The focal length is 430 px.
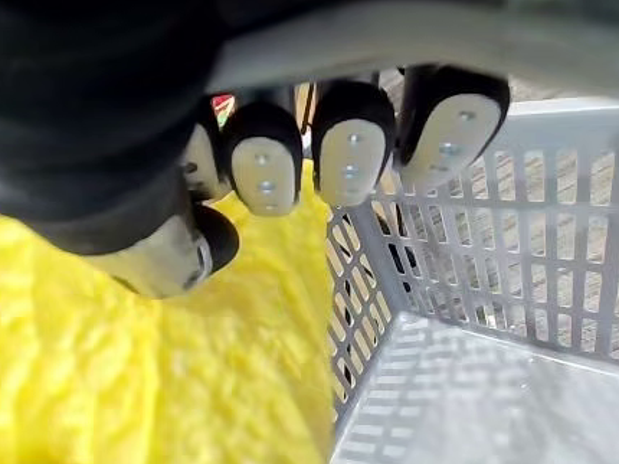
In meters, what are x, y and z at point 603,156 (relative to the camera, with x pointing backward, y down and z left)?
(-0.224, -0.037, -0.141)

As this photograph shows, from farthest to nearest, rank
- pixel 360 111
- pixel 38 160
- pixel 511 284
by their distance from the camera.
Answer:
pixel 511 284 > pixel 360 111 > pixel 38 160

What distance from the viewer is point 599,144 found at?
0.722 feet

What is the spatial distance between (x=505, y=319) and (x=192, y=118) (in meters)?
0.325

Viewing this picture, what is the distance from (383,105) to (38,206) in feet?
0.223

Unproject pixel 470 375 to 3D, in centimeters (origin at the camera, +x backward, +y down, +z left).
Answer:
(-34.2, 10.7, -11.9)

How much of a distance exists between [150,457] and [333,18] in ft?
0.383

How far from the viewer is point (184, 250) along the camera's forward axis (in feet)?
0.303

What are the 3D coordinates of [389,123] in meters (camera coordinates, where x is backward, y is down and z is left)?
(-0.093, -0.023, -0.017)

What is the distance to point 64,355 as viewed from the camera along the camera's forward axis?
11.6 cm

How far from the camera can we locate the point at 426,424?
337 millimetres

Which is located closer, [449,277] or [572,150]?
[572,150]

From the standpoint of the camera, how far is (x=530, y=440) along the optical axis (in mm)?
312

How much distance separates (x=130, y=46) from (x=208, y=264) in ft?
0.200

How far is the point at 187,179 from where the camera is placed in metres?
0.092

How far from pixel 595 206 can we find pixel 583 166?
0.028 meters

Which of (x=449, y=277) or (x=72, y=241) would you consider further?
(x=449, y=277)

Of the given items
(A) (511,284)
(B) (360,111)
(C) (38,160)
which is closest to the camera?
(C) (38,160)

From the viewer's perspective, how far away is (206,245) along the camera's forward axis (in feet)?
0.337

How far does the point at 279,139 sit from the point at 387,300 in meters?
0.317

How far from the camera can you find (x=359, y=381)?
36.8 centimetres

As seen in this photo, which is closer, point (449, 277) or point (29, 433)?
point (29, 433)

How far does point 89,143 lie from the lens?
5.8cm
